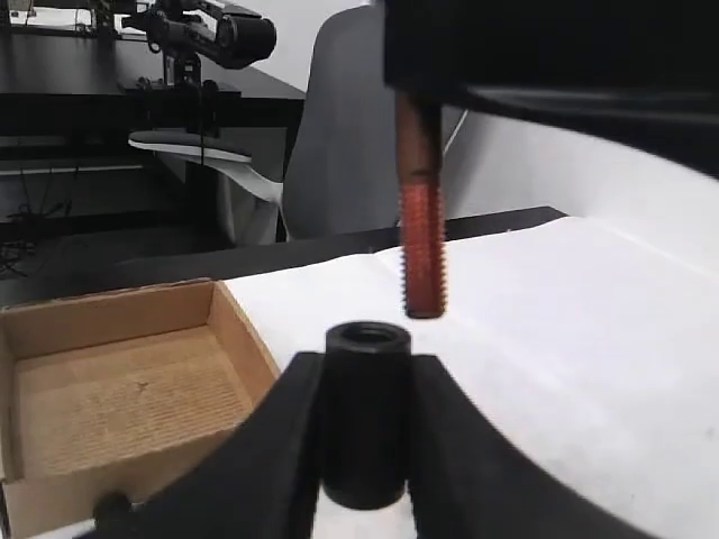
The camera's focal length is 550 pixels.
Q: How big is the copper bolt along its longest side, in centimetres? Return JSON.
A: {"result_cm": 4}
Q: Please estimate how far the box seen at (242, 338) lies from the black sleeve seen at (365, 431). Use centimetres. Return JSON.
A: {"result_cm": 31}
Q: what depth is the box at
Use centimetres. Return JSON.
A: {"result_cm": 40}
